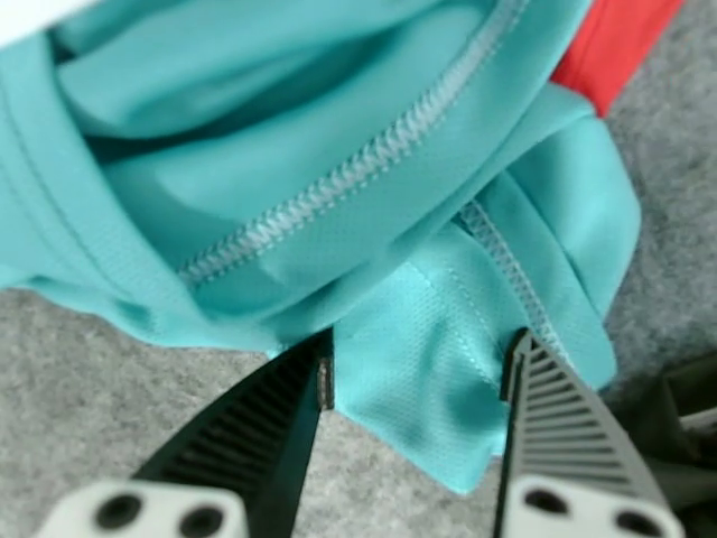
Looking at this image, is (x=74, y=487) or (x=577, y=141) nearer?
(x=577, y=141)

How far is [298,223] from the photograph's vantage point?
3.64 inches

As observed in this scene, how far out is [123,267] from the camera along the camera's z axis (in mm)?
83

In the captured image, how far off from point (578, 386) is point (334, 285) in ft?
0.169

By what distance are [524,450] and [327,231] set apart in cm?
5.1

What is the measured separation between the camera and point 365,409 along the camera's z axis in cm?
12.4

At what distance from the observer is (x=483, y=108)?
0.092 meters

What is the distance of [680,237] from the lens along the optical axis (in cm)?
13.6

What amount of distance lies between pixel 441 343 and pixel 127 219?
0.074 meters

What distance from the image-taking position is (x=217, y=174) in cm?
8.7

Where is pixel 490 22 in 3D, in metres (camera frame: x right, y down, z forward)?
(0.024, -0.042, 0.090)

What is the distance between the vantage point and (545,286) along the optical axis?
0.392 feet

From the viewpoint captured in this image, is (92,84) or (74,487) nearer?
(92,84)

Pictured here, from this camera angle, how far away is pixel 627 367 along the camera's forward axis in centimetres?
14.8

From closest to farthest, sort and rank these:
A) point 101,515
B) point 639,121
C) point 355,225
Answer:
1. point 101,515
2. point 355,225
3. point 639,121

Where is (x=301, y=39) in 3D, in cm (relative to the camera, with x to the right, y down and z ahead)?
(-0.8, -3.5, 8.1)

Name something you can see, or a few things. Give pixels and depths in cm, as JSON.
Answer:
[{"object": "teal shirt", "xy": [337, 167], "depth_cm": 9.0}]

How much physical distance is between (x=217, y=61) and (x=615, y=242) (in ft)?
0.308
